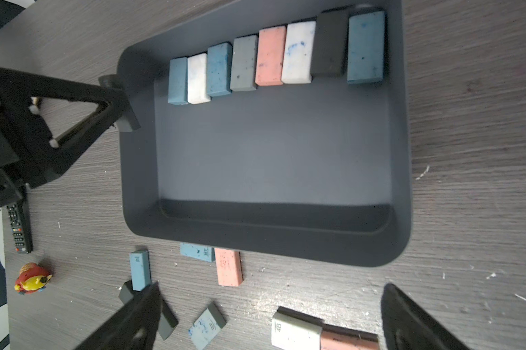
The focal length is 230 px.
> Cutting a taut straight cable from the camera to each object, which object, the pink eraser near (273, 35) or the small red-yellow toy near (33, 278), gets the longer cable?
The small red-yellow toy.
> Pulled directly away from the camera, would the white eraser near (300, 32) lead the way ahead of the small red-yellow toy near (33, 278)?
No.
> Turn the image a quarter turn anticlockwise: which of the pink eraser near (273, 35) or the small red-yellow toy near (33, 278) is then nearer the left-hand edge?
The pink eraser.
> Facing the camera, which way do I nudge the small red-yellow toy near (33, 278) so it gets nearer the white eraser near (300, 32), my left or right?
Left.
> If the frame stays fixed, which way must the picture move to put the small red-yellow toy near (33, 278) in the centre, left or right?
Right.
